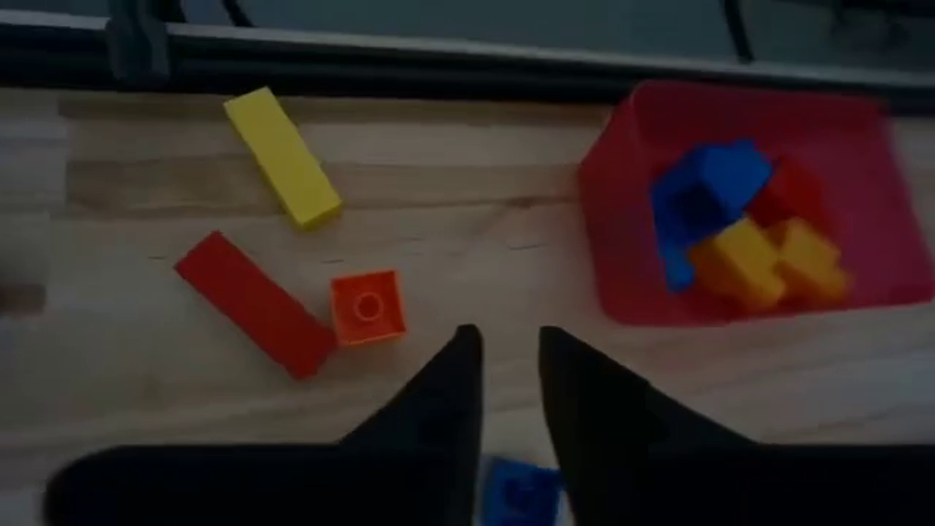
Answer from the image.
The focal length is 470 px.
Q1. Work out how far the gripper fingertips are from the orange cube.
A: 71 mm
B: 219 mm
C: 385 mm
D: 125 mm
A1. D

Q2. Work out how far the gripper fingertips are from the yellow bar at (x=285, y=155).
A: 110 mm
B: 175 mm
A2. B

Q3. Work out how far the gripper fingertips are from the red bar at (x=257, y=304).
A: 598 mm
B: 73 mm
C: 297 mm
D: 147 mm
A3. D

Q4. Work out how far the gripper fingertips are from the blue block.
A: 83 mm
B: 152 mm
A4. B

